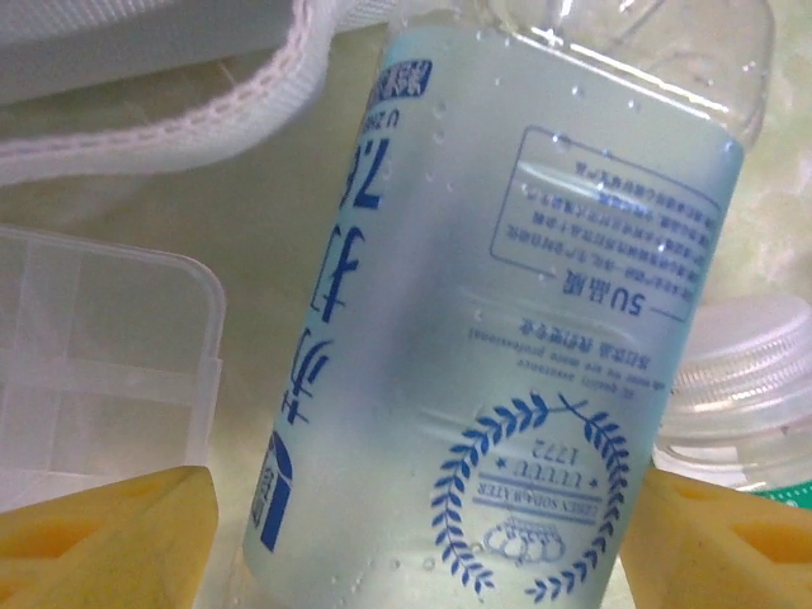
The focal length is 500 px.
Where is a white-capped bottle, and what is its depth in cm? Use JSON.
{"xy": [548, 155], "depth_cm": 5.5}
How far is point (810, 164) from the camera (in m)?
0.133
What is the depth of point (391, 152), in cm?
5.7
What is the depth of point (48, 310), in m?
0.095
